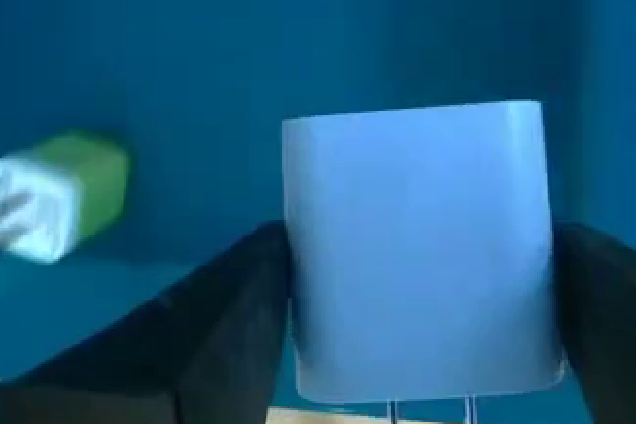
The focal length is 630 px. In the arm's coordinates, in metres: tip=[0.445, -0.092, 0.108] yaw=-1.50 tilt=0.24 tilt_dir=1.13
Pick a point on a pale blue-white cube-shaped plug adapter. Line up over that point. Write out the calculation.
Pale blue-white cube-shaped plug adapter: at (419, 247)
Where the gripper would land: (434, 257)
Offset right in the image ~ -0.002 m
Offset up in the image ~ 0.006 m
Image right, in the arm's axes = (cos(yaw), sin(yaw)) = (cos(-1.50), sin(-1.50)) = (0.071, -0.997)
Image up, in the arm's axes = (-sin(yaw), cos(yaw)) = (0.997, 0.071)
Move = offset right * image right + offset up * image up = -0.002 * (0.071, -0.997) + 0.006 * (0.997, 0.071) = (0.006, 0.002) m
Target = tip + move = (0.445, -0.092) + (0.006, 0.002) = (0.451, -0.090) m
Distance to move = sqrt(0.006**2 + 0.002**2) = 0.006 m
Lined up to begin with (within 0.02 m)? 0.006 < 0.02, so yes
